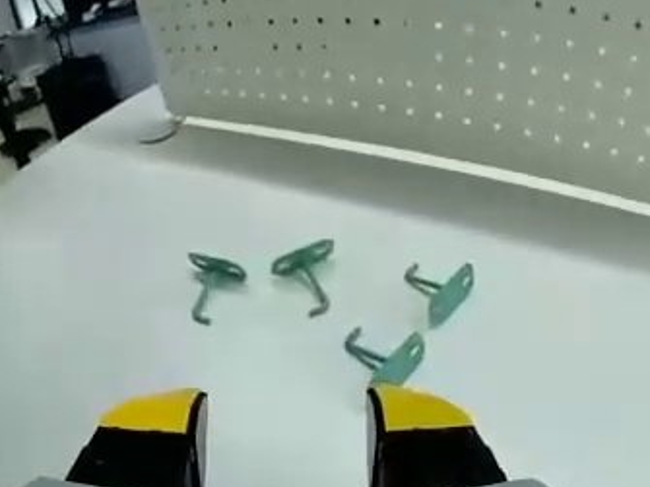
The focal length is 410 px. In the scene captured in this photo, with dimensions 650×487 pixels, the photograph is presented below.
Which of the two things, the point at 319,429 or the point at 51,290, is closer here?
the point at 319,429

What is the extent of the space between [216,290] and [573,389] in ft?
0.763

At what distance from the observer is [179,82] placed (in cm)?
44.1

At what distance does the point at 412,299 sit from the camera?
0.250 meters

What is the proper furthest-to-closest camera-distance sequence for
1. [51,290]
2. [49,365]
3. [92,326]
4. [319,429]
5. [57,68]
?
[57,68] > [51,290] > [92,326] > [49,365] > [319,429]

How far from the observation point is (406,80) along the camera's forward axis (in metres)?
0.317

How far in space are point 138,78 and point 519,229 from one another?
2.333 metres

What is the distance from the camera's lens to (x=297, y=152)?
0.397 metres

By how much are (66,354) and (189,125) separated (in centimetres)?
33.8

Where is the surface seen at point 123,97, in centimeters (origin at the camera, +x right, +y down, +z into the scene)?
(-123.3, -87.9, 218.2)

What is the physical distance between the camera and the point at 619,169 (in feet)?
0.879

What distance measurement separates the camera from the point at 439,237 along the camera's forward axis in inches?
11.36

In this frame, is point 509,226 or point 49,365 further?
point 509,226

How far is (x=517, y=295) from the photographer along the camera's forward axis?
9.46 inches

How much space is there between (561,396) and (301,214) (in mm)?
229

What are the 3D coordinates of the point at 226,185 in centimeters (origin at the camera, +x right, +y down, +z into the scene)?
(-9.1, -5.3, 36.7)

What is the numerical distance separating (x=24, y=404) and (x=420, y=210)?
318mm

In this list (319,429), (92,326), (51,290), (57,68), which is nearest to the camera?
(319,429)

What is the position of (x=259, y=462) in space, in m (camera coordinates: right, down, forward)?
(-0.030, 0.109, 0.181)

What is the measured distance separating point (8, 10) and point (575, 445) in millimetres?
7032

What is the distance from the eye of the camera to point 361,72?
330 millimetres

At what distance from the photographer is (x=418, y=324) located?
236 millimetres

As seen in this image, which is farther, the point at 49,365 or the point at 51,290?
the point at 51,290
